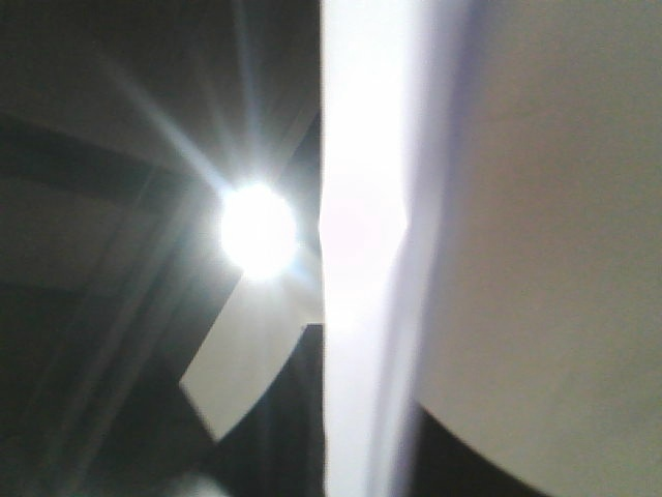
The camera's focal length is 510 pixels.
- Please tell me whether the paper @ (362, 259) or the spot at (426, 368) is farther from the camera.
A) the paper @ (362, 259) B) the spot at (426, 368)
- B) the spot at (426, 368)
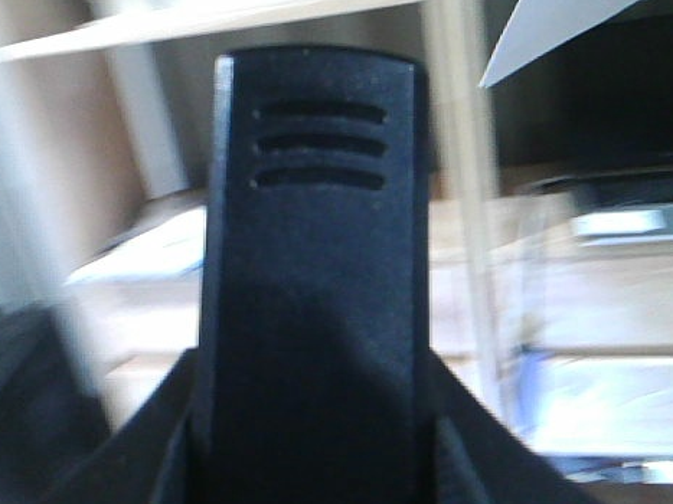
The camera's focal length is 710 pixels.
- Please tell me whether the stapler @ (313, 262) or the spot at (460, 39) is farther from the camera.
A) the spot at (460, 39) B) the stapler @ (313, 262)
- A) the spot at (460, 39)
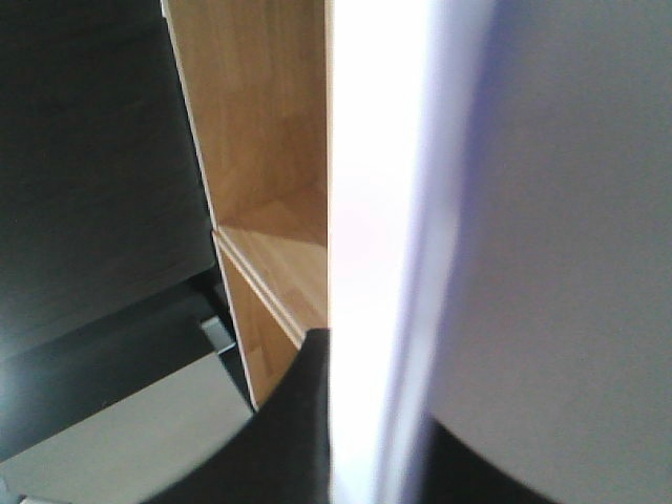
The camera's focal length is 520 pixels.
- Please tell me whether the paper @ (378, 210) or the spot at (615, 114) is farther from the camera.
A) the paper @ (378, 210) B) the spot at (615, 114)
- B) the spot at (615, 114)
